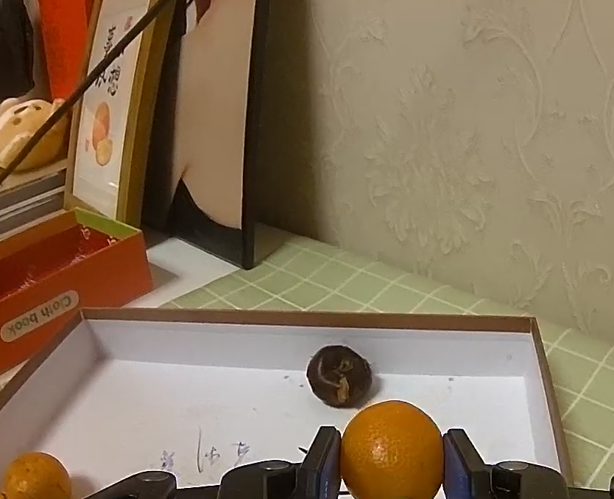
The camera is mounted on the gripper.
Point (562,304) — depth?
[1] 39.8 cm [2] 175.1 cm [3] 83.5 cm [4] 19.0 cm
[1] 39.8 cm
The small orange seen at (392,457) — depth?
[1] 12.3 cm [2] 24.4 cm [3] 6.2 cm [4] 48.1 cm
[1] 12.3 cm
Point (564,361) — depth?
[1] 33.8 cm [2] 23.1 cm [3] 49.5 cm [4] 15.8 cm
[1] 33.8 cm
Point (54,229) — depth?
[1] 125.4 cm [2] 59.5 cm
[2] 59.5 cm
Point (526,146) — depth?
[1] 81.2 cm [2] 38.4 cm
[2] 38.4 cm
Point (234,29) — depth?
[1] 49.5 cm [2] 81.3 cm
[1] 49.5 cm
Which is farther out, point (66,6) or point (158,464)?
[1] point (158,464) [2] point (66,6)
[2] point (66,6)
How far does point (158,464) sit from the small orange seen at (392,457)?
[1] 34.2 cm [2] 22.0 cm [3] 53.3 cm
[2] 22.0 cm
